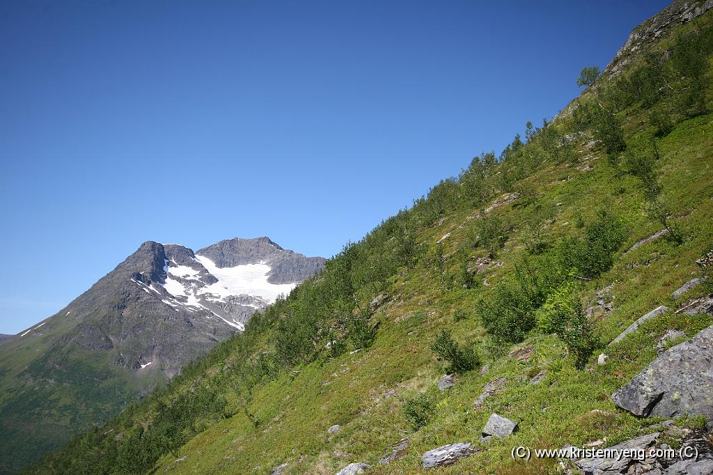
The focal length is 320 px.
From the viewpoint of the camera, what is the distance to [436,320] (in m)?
26.7

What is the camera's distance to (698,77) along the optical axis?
33.0 m

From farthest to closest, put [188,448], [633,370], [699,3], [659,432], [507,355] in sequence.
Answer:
[699,3] > [188,448] > [507,355] > [633,370] > [659,432]

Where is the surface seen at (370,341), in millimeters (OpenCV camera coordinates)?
(1342, 9789, 30344)

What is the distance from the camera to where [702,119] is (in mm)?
28281

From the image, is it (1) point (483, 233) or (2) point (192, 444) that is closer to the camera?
(1) point (483, 233)

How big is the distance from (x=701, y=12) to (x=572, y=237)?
6403 cm

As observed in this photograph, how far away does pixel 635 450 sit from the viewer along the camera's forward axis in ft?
22.5

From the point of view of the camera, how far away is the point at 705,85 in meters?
32.9

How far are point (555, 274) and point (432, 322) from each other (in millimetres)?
10249

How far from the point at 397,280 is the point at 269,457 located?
24376 mm

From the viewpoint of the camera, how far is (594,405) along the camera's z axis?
913cm

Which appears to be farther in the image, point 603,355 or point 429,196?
point 429,196

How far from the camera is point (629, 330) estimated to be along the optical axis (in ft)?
37.6

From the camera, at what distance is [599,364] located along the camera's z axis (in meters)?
10.9

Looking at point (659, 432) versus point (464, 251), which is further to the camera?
point (464, 251)

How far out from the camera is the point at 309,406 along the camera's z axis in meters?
26.1

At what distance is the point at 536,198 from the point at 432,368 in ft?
82.4

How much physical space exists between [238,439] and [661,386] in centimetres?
3300

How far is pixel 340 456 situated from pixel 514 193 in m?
37.6

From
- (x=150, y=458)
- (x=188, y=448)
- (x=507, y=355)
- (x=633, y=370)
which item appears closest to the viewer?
(x=633, y=370)

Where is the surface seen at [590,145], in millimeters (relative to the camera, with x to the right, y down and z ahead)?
(29817, -11776, 41188)

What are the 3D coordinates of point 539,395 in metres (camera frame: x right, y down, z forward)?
(6.36, 5.49, 11.19)
